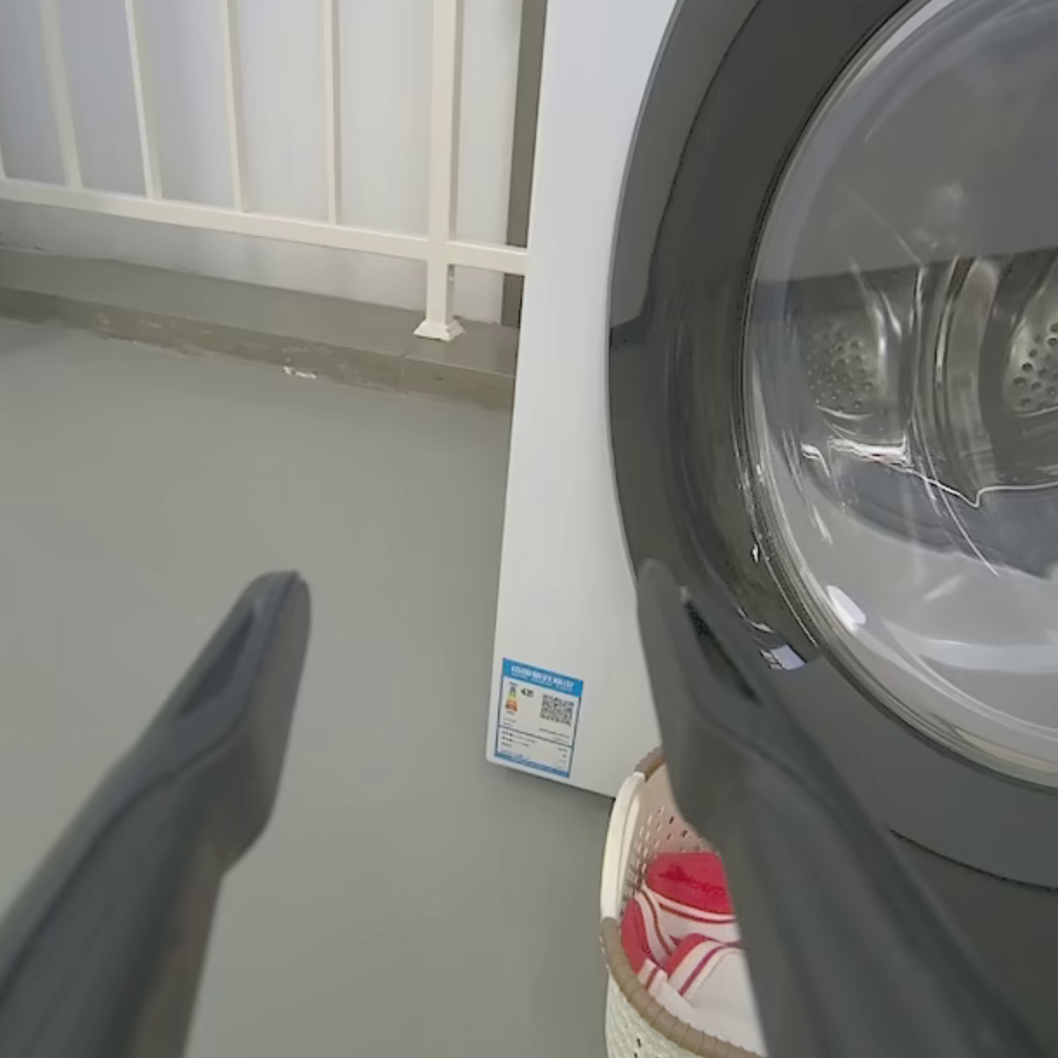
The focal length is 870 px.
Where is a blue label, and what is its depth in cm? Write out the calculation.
Location: (540, 717)
Edge pixels: (492, 713), (576, 726)
Apparent size = √((576 - 492)² + (726 - 713)²) = 85 px
Real size ≈ 6.5 cm
Distance from the camera = focal length · real size / apparent size = 870 · 6.5 / 85 = 66.5 cm
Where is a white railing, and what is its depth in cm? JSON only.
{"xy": [444, 115], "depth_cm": 118.2}
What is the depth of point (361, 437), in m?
1.237
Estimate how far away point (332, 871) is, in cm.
61.9
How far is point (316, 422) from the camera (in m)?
1.272
